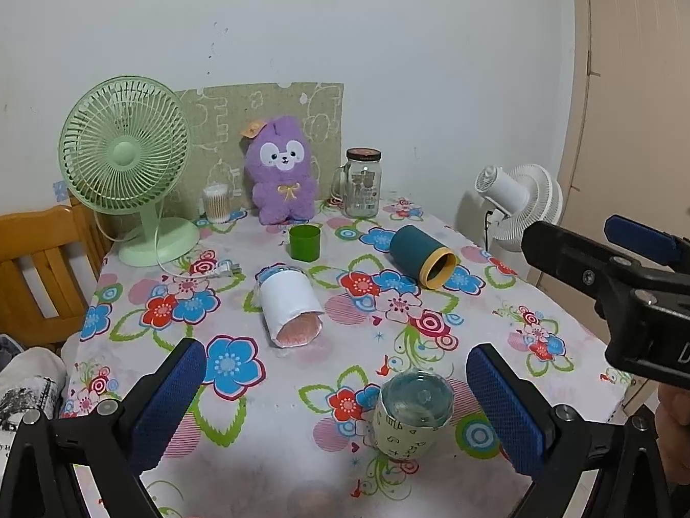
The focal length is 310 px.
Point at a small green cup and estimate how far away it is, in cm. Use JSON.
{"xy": [304, 242], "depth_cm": 50.0}
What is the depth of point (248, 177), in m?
0.67
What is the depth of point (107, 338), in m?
0.34
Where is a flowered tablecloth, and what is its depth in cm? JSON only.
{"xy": [279, 405], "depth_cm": 28.7}
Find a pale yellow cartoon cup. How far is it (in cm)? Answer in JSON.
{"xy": [414, 416], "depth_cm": 21.1}
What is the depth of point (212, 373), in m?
0.32
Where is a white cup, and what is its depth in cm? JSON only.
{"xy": [291, 306], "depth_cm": 33.4}
